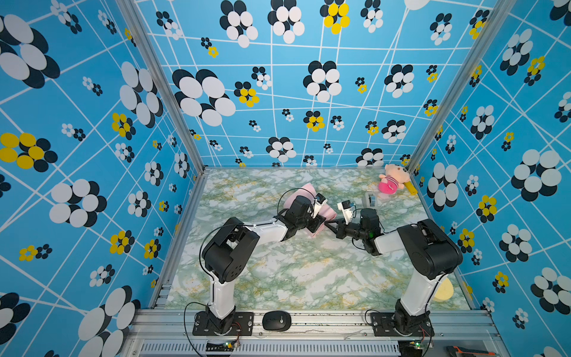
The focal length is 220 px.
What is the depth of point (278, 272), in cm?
87.2
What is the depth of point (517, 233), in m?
0.678
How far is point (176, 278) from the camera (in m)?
0.860
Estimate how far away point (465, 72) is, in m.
0.837
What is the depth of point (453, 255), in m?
0.504
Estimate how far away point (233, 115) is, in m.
1.021
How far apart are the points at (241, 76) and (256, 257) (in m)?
0.745
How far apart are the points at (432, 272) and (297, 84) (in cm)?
80.7
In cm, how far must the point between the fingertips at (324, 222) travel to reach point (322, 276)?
21.5
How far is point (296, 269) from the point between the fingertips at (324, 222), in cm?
22.5
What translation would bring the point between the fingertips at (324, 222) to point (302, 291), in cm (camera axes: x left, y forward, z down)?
10.1, -11.6, 24.1
